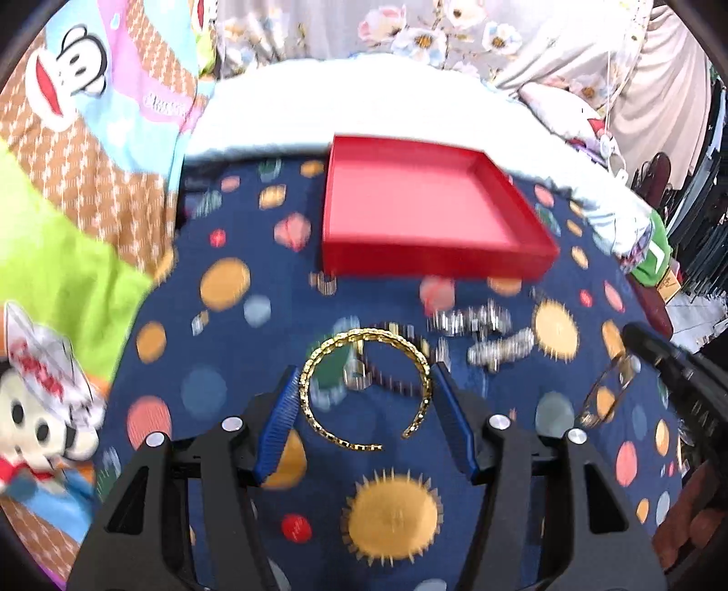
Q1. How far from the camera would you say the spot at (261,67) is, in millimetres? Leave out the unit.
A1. 790

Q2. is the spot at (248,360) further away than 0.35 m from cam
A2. no

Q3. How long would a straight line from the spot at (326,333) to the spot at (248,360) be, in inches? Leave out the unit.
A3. 2.6

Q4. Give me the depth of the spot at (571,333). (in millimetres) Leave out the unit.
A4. 244

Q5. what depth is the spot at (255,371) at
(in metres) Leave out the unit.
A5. 0.199

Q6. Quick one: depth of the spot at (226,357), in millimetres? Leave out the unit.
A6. 203

